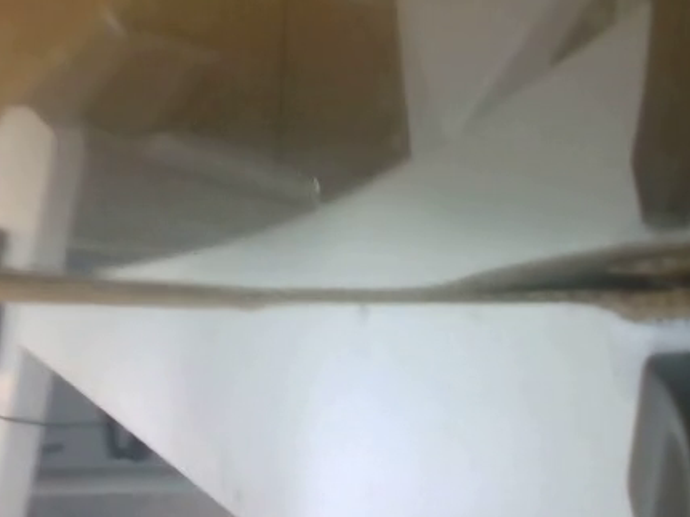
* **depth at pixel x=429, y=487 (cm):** 40.0
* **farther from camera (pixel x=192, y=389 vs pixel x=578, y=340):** pixel x=192, y=389
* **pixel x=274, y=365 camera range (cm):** 51.8
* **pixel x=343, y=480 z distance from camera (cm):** 45.0
